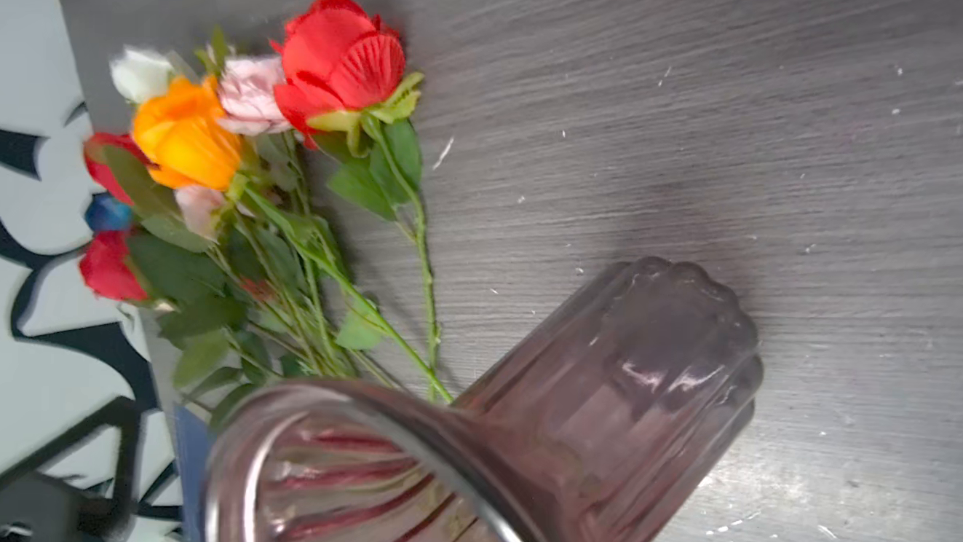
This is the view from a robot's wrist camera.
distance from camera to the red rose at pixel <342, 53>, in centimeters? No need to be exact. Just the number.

27

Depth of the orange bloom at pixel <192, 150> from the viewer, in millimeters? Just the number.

311

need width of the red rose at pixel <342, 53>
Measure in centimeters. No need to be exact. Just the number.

7

